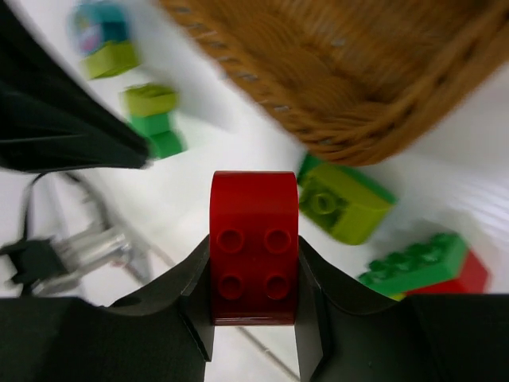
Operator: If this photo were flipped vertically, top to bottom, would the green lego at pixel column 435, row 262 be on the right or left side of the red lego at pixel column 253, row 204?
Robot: right
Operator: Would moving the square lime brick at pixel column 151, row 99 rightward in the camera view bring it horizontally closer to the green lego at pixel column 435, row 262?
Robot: yes
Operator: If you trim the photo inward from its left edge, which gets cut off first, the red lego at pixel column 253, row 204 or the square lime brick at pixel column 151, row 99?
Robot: the square lime brick
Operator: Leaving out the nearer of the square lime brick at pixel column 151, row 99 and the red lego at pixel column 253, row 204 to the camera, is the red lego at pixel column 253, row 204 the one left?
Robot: no
